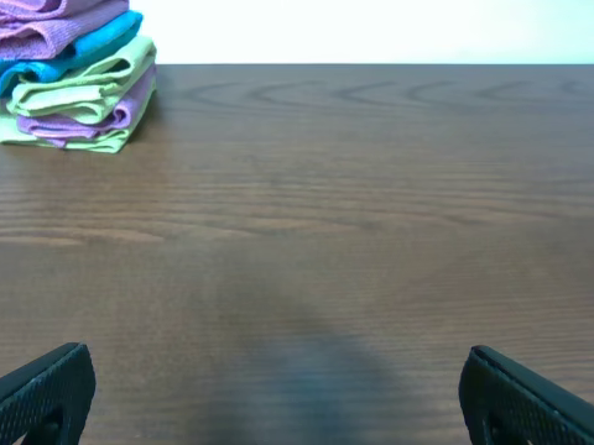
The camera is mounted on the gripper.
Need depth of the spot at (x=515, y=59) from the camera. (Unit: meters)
Maybe 0.668m.

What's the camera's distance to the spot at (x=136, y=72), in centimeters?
Approximately 38.4cm.

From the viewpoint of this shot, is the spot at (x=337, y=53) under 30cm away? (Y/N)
N.

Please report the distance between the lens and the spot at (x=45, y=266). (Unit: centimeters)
The camera is 28.4cm from the spot at (x=45, y=266).

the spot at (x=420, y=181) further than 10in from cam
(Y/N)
Y.

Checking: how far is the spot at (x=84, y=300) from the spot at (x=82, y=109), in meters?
The distance is about 0.190m.

